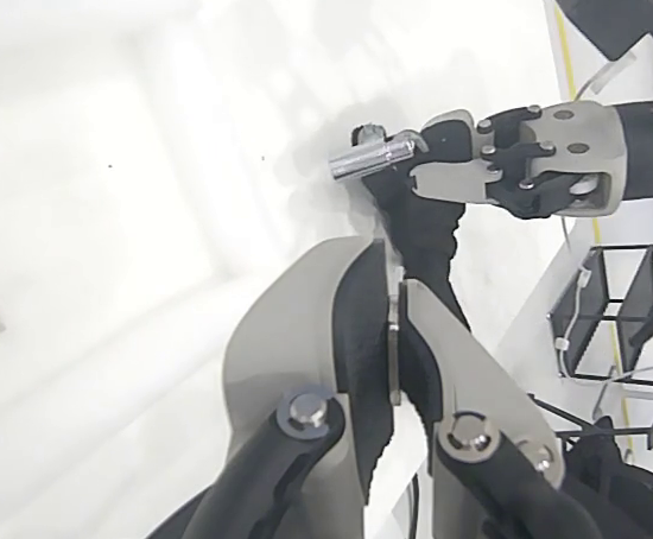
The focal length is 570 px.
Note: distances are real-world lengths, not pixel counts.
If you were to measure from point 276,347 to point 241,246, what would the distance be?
8.47 inches

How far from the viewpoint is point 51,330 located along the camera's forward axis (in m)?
0.238

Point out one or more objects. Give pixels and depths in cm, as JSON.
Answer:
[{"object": "key", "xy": [393, 328], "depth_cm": 12.6}]

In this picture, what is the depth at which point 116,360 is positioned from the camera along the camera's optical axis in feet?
0.853

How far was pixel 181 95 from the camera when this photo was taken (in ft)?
0.959

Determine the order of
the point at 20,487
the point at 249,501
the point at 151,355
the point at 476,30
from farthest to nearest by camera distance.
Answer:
the point at 476,30
the point at 151,355
the point at 20,487
the point at 249,501

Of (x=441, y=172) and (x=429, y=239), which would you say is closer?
(x=441, y=172)

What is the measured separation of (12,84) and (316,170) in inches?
7.44

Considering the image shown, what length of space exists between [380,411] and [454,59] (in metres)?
0.475

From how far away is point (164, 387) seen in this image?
28.7 cm

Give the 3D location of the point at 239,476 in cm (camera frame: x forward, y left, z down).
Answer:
(8.4, 1.3, 3.0)

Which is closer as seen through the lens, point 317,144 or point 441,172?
point 441,172

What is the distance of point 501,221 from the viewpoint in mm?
602

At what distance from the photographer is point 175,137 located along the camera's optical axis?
0.288 metres

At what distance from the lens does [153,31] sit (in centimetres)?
28.6

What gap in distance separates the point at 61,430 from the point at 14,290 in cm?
6.0

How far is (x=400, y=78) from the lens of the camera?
45.5 centimetres

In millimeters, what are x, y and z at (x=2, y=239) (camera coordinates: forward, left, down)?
(226, 122, -11)
